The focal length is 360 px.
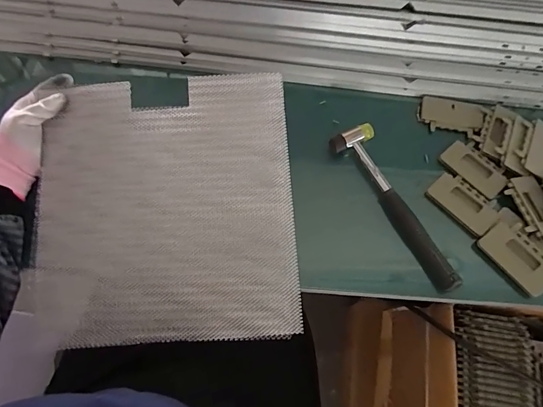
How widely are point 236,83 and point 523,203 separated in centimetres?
39.7

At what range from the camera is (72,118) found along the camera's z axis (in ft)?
1.57

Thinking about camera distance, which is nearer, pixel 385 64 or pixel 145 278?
pixel 145 278

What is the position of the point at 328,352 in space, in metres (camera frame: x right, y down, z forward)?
(0.158, 0.412, 1.013)

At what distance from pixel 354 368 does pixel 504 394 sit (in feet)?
1.93

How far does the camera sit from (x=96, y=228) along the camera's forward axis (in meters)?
0.45

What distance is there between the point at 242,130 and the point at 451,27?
0.34m

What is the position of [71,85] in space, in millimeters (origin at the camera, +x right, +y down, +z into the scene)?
(-266, -158, 483)

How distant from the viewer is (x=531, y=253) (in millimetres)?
440

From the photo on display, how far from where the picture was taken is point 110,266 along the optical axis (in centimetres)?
44.5

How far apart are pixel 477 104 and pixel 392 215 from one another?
22.2cm

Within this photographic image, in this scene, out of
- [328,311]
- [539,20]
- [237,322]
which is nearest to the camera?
[237,322]

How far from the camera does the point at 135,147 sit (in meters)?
0.47

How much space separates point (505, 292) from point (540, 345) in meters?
0.10

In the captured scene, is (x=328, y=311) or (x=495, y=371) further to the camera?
(x=328, y=311)

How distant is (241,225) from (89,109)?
0.26 m

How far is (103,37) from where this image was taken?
1.853 ft

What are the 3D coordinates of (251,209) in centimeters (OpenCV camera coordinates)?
(-2.5, 0.7, 45.0)

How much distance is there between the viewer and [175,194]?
0.46m

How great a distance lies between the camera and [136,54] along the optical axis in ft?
1.85

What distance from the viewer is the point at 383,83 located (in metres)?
0.54

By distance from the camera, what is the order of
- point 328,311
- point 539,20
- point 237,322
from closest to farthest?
point 237,322 < point 539,20 < point 328,311

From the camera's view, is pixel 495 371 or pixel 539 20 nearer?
pixel 495 371
